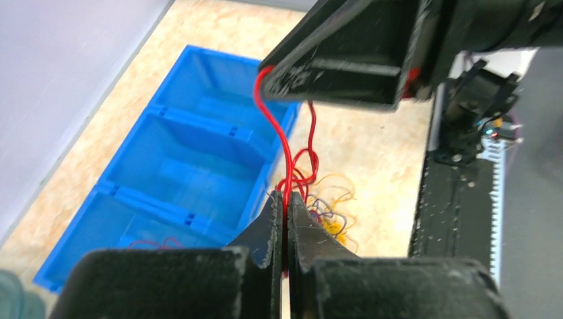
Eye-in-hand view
Query: How much is the distance from the point at (199,131) to the point at (95,15) (centimetres)?
Result: about 40.4 centimetres
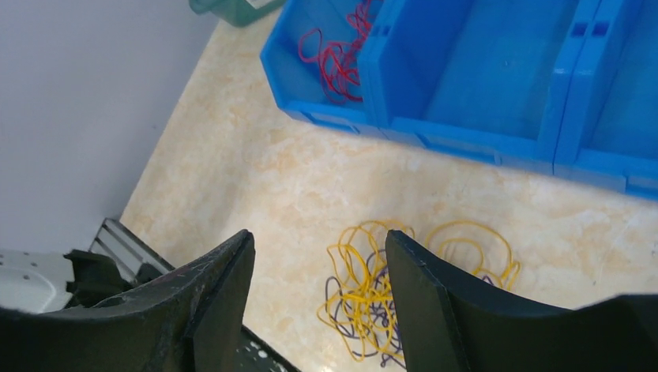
Query: How much is the distance from the point at (108,224) to the point at (352,276) (centimetres)?
Result: about 57.3 centimetres
